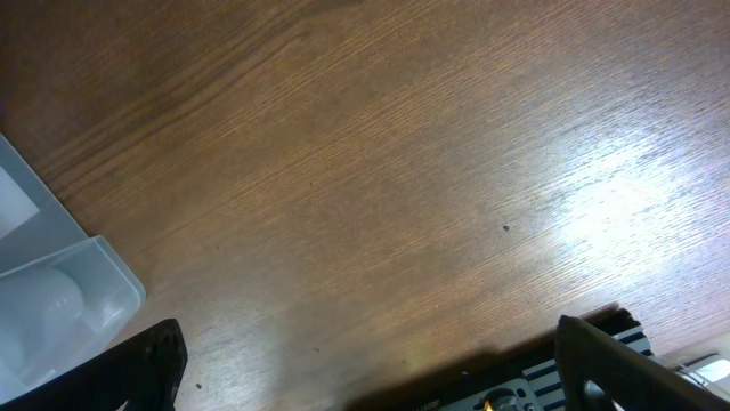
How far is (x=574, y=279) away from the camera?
307mm

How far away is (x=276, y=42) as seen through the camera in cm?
26.3

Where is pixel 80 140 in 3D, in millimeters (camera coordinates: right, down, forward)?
(-227, -51, 296)

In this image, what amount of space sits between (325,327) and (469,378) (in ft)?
0.466

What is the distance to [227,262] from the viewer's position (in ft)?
1.059

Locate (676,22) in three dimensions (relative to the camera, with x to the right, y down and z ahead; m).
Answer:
(0.209, -0.120, 0.243)

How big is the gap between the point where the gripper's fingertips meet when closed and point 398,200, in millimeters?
206

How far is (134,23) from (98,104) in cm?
7.0

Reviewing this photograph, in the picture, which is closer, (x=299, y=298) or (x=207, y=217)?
(x=207, y=217)

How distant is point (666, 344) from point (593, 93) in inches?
9.26

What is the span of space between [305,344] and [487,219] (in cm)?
20.1

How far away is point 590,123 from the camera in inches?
10.50

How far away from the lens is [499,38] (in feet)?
0.829

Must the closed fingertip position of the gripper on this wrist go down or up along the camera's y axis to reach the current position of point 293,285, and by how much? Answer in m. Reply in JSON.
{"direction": "down", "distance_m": 0.037}

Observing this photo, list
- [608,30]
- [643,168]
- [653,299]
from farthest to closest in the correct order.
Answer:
[653,299] > [643,168] > [608,30]

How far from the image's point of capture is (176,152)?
0.294 metres

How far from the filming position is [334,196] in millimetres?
297

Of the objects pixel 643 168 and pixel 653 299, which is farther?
pixel 653 299

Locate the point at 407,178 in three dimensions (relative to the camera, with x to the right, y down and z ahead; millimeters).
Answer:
(36, -20, 289)

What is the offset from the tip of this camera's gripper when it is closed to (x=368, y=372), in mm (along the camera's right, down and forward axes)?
(7, 126, 258)

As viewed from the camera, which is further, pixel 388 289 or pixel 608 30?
pixel 388 289

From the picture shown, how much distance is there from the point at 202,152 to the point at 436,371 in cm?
28.4

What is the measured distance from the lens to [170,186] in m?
0.303

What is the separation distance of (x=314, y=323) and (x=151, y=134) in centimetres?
21.1

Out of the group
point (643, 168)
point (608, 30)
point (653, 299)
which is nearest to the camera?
point (608, 30)

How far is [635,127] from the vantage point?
0.266 metres

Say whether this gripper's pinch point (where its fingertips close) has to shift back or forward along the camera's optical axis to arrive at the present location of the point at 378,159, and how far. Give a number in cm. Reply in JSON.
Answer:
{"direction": "forward", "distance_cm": 19.1}
